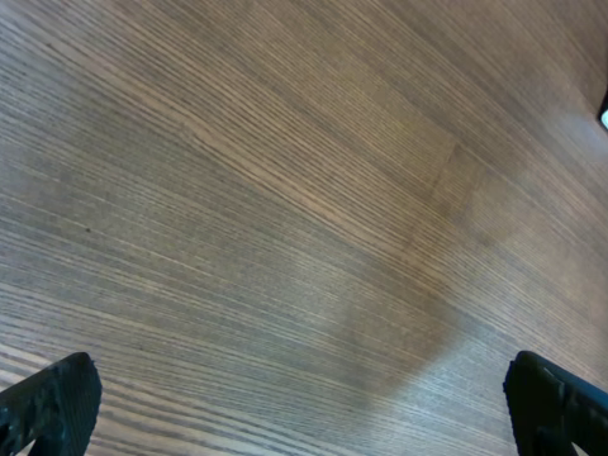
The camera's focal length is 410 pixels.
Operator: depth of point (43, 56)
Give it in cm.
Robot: around 17.9 cm
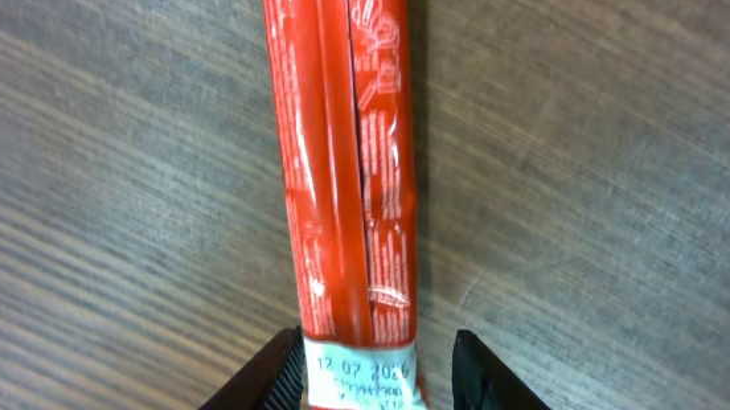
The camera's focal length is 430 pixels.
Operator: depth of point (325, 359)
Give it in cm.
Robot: around 10.0 cm
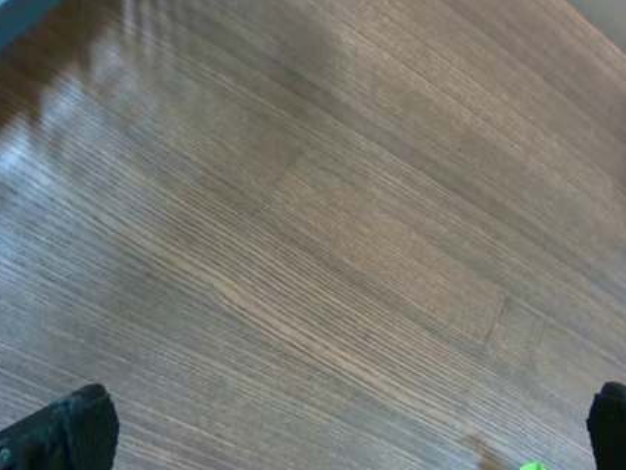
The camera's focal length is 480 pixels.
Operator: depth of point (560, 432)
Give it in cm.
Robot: around 29.5 cm
